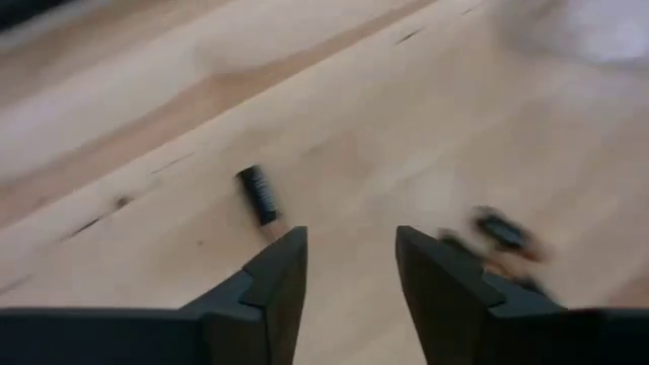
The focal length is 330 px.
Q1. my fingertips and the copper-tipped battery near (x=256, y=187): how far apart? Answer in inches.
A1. 4.0 inches

